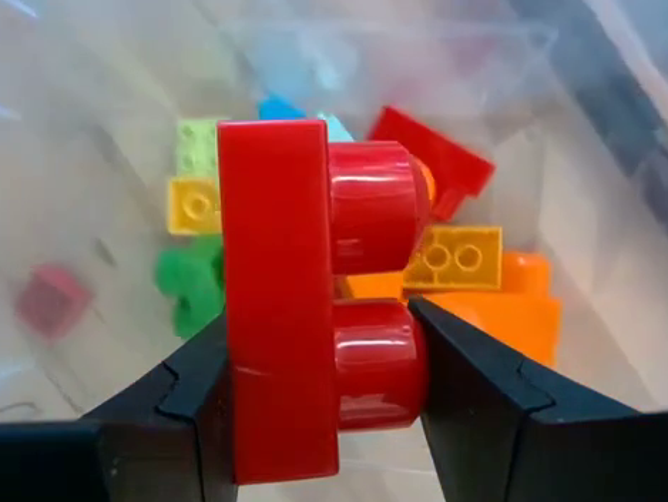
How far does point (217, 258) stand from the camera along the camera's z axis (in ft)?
0.749

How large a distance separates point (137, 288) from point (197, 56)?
0.146m

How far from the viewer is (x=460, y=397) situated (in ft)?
0.256

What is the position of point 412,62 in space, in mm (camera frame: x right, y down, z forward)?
(43, -106, 264)

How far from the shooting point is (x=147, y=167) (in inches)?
10.79

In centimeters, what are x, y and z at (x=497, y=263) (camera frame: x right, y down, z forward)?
(8.4, 0.6, 24.7)

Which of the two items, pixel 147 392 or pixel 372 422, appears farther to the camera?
pixel 372 422

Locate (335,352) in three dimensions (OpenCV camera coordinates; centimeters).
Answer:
(0.0, 1.9, 8.5)

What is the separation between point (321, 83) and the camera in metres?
0.266

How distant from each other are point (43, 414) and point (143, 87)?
0.224m

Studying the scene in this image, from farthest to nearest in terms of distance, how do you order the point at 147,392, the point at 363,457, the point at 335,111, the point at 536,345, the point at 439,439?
1. the point at 363,457
2. the point at 335,111
3. the point at 536,345
4. the point at 439,439
5. the point at 147,392

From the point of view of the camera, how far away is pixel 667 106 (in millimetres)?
262

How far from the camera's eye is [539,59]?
26.2 cm

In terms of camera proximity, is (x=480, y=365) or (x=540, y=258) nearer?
(x=480, y=365)

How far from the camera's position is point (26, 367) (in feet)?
0.952

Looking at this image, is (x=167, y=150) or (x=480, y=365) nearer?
(x=480, y=365)

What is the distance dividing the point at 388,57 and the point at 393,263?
0.204 meters

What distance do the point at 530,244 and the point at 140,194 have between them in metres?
0.232

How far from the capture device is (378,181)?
0.287 ft

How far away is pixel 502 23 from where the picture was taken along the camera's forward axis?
0.261 m

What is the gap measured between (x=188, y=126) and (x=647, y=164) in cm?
25.1

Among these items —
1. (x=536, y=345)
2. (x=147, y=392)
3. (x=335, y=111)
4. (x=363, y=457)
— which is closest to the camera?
(x=147, y=392)

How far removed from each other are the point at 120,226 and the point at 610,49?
0.295 metres
